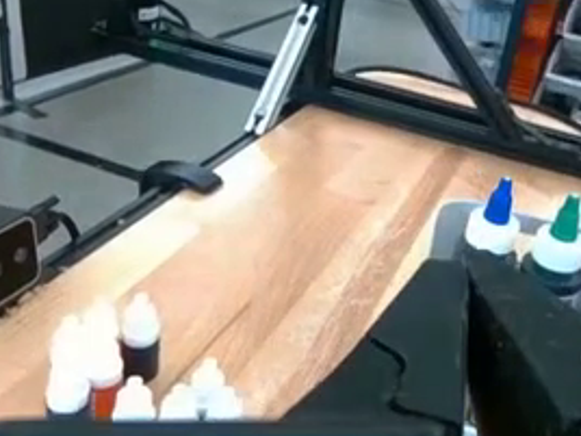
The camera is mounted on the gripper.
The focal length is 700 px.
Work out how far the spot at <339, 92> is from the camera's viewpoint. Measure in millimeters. approximately 763 mm
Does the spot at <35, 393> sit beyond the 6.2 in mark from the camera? yes
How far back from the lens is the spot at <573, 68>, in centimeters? approximately 218.6 cm
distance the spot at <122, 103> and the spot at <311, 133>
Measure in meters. approximately 2.303 m
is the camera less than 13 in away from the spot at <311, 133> no
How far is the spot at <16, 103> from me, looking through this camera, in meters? approximately 2.746 m
